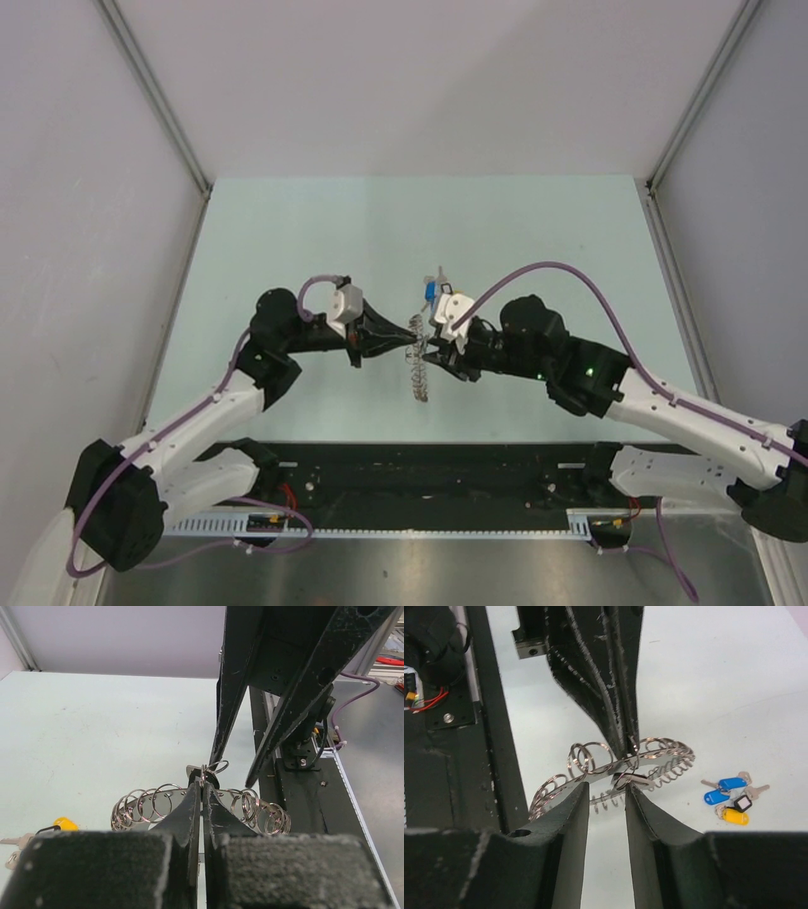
(1) For this image, determine the depth of the keys at pixel 731,797. In centimeters, please.
Solution: Roughly 41.7cm.
(2) The spot at 536,647 or the spot at 673,805, farther from camera?
Solution: The spot at 673,805.
(3) Find the depth of the spot at 407,695. In centimeters, please.
Solution: Roughly 39.5cm.
(4) Distance of the spot at 475,692 from the lens? In centimeters, please.
Solution: Roughly 41.2cm.
(5) Say how much deeper the spot at 657,621 sits than the spot at 492,812. In centimeters, please.
Solution: Roughly 17.4cm.
(6) Tell me how far into the scene the spot at 618,662 sits, measured from the camera. In centimeters, please.
Solution: Roughly 13.0cm.
